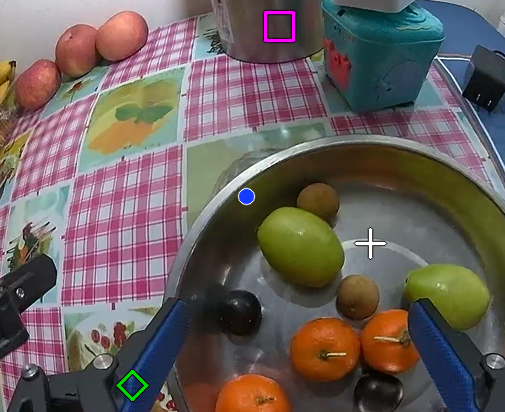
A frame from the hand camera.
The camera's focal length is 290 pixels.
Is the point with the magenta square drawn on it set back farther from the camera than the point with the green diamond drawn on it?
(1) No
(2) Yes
2
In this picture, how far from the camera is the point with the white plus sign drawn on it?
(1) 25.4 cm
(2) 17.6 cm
2
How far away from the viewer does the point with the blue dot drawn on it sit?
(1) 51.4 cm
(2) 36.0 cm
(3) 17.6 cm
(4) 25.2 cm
3
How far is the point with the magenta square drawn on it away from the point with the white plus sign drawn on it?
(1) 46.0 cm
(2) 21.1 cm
2
